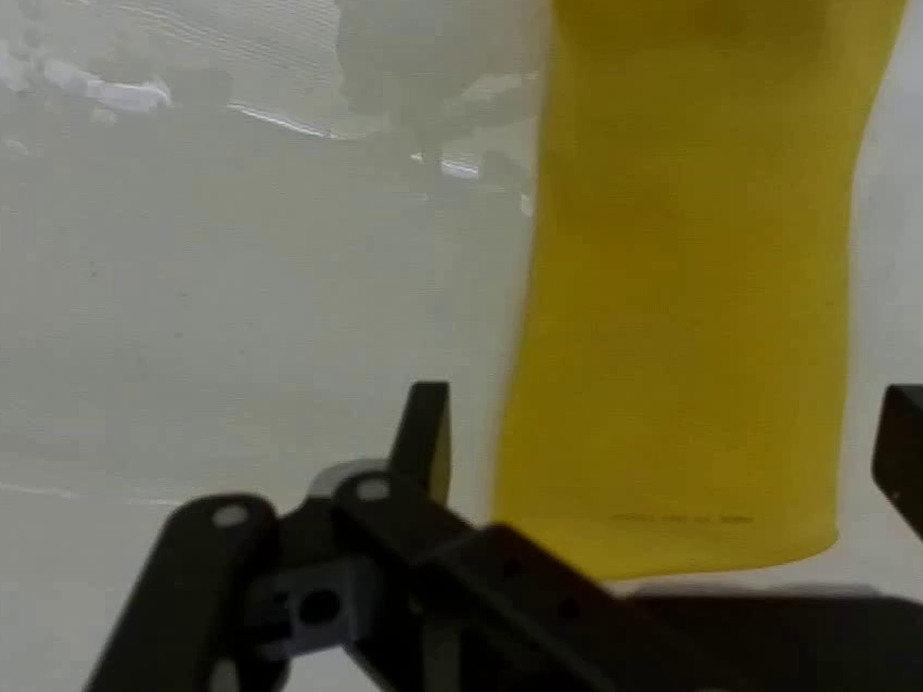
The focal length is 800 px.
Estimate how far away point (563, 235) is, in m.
0.215
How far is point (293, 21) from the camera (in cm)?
18.1
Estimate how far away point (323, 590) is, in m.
0.113
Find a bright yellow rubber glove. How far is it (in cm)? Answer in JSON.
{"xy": [728, 27], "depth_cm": 18.7}
